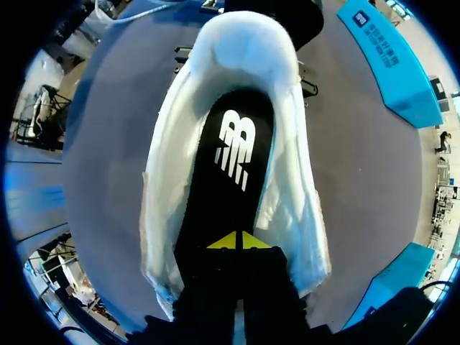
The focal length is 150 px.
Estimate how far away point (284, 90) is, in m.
0.070
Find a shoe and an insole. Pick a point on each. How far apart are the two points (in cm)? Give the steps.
Shoe: at (228, 168), depth ≈ 11.5 cm
Insole: at (237, 134), depth ≈ 11.2 cm
Gap in the image plane ≈ 2.7 cm
Depth gap = 11.5 − 11.2 = 0.3 cm
Straight-line distance = √(gap in the image plane² + depth gap²) = √(2.7² + 0.3²) = 2.7 cm
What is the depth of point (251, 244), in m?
0.095
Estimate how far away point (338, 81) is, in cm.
16.8
